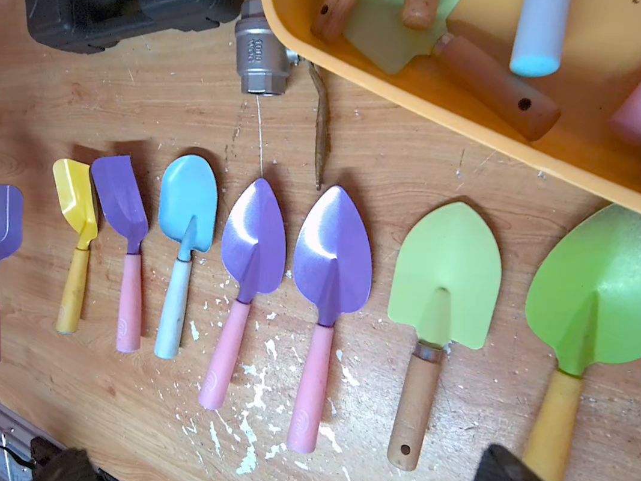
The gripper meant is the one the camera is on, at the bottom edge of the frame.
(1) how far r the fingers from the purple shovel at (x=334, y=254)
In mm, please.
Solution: 251 mm.
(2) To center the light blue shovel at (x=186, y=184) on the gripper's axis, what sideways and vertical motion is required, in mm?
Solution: 102 mm to the left, 47 mm down.
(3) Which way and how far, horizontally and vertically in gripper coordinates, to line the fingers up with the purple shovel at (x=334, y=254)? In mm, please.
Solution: 40 mm to the right, 74 mm down.
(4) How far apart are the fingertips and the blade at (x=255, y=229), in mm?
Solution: 283 mm.
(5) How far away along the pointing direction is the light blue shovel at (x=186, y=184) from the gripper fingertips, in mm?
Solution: 323 mm.
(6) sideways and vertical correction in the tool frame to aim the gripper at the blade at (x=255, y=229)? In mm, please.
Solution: 30 mm to the left, 69 mm down.
